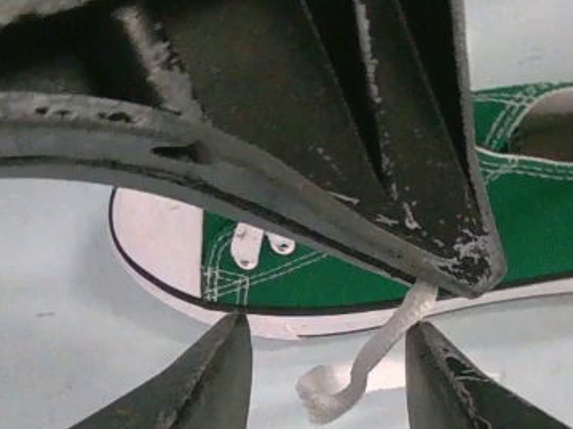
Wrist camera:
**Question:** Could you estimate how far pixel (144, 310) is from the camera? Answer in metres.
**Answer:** 0.326 metres

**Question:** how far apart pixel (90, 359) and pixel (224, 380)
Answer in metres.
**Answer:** 0.235 metres

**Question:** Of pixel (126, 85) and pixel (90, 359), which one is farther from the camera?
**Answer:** Pixel (90, 359)

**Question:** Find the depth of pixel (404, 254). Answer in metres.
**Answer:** 0.128 metres

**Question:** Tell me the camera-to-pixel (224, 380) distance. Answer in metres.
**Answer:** 0.114 metres

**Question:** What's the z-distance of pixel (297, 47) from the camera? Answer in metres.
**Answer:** 0.119 metres

